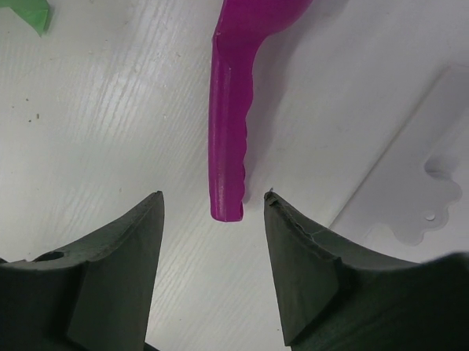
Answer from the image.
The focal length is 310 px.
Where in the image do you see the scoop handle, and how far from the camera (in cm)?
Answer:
(227, 155), 18 cm
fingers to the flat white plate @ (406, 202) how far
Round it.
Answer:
Around 12 cm
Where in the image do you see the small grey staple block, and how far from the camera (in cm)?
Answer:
I can't tell, because I don't see any small grey staple block.
